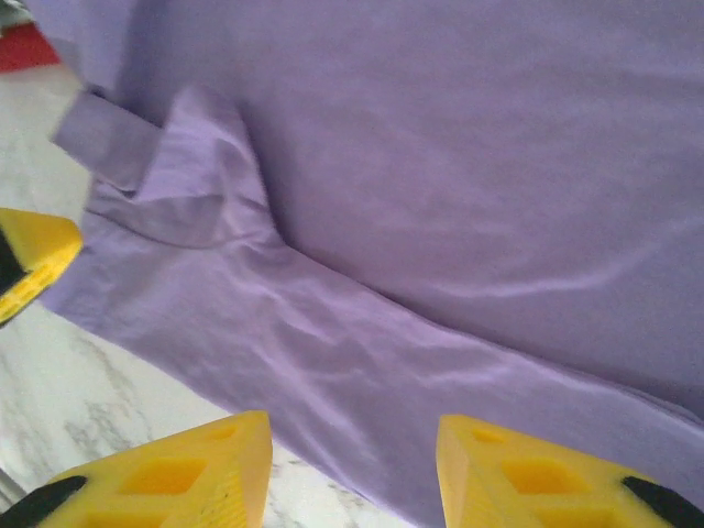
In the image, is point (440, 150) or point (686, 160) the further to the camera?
point (440, 150)

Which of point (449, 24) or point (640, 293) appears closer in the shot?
point (640, 293)

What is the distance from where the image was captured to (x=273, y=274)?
241 mm

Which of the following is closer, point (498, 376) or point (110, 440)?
point (498, 376)

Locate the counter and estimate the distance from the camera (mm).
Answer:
(99, 418), 363 mm

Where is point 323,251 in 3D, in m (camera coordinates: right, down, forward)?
(-0.014, -0.008, 0.222)

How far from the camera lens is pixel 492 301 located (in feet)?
0.588

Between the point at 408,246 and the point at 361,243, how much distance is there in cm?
2.5

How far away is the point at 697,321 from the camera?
0.470 ft

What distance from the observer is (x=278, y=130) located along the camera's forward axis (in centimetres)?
23.0

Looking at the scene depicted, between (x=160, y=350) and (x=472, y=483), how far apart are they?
284mm

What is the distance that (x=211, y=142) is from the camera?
0.744ft

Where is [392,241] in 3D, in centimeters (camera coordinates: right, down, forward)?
(1.9, -1.2, 20.1)

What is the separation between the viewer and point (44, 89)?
357 millimetres

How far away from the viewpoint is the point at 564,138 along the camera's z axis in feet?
0.521

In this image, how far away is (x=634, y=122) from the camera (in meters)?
0.147

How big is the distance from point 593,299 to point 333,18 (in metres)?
0.170

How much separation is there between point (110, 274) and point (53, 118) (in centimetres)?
14.5
